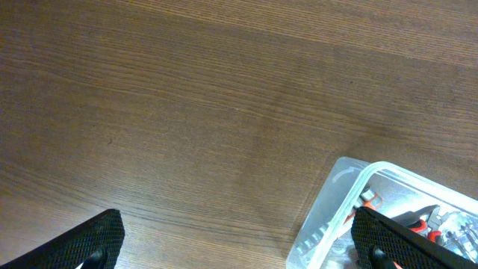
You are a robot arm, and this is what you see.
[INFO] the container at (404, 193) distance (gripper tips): 300 mm
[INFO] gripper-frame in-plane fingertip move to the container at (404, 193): 210 mm right, 128 mm down
